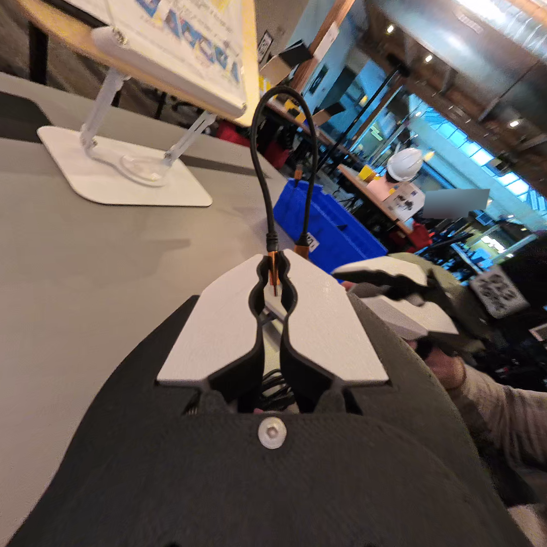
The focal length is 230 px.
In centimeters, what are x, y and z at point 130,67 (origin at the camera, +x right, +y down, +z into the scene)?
(-15.2, -22.0, 24.5)

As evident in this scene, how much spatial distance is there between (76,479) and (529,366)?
9.157 feet

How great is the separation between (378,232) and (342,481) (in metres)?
2.836

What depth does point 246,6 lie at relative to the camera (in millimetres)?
382

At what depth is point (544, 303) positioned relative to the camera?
17.3 cm

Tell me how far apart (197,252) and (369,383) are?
0.333 meters

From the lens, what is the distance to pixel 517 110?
117.56 inches

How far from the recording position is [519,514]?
0.256 m

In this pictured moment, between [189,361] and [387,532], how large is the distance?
0.183ft

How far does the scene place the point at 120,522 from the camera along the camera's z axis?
1.50 inches

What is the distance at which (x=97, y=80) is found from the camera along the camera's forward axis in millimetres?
2082

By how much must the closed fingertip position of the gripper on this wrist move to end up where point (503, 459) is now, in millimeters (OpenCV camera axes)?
(348, 293, 205)

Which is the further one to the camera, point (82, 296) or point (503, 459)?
point (503, 459)

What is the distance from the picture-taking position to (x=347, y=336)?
0.075 m

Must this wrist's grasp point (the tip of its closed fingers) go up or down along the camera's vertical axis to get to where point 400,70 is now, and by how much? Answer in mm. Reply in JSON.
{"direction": "up", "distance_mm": 2632}

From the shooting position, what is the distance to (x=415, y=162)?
1.567 m

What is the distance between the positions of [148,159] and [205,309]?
1.502 feet

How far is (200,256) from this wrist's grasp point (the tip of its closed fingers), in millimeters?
240

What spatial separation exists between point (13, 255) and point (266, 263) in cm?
25.4

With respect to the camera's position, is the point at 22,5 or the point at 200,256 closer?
the point at 22,5

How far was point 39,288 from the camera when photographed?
0.680 feet

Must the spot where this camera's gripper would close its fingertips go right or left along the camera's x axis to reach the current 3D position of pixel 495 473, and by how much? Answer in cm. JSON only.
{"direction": "right", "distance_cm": 31.5}

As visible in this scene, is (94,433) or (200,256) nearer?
(94,433)

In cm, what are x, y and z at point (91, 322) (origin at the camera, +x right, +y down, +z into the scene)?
(-16.9, 4.6, 21.4)

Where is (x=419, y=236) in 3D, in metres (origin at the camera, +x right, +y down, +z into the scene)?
(1.456, -0.373, 2.283)

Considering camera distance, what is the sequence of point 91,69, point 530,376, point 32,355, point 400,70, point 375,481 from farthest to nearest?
point 400,70 → point 91,69 → point 530,376 → point 32,355 → point 375,481

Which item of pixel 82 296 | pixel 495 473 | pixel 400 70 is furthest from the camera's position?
pixel 400 70
